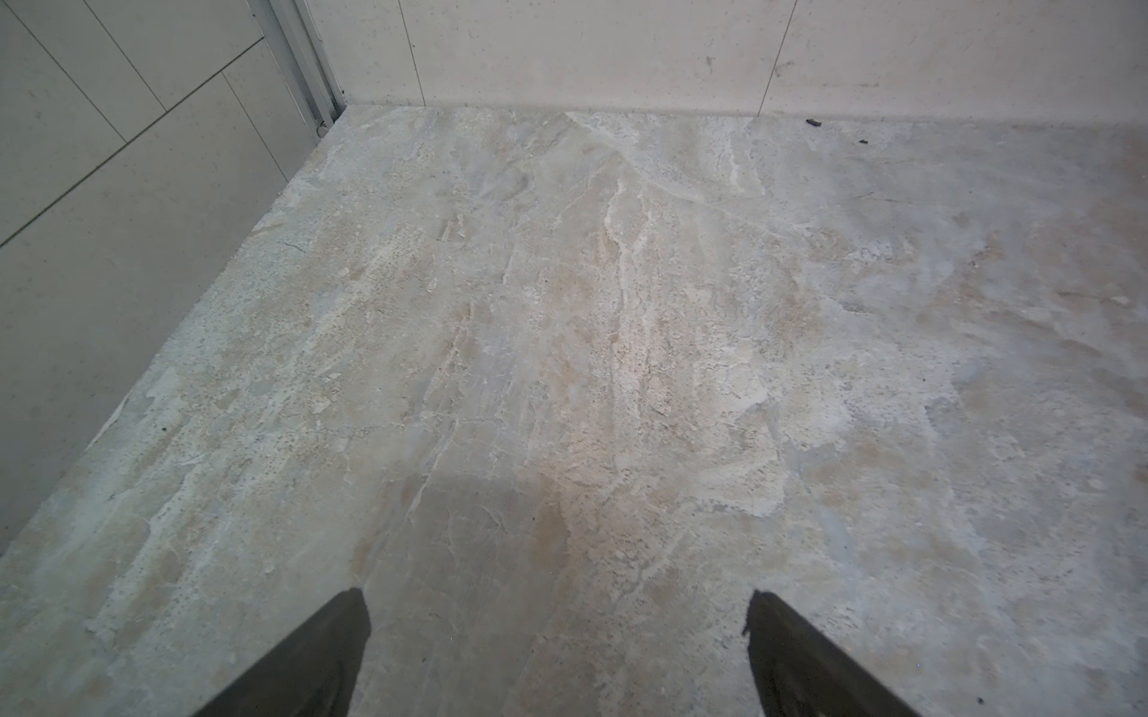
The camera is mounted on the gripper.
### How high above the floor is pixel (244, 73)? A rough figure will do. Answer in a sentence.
Its height is 4 cm.

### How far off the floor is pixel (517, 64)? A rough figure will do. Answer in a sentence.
It's 2 cm up.

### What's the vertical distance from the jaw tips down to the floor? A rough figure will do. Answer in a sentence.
I'd estimate 6 cm.

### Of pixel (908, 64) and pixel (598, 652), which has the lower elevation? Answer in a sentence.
It's pixel (598, 652).

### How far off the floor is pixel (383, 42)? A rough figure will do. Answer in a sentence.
It's 3 cm up.

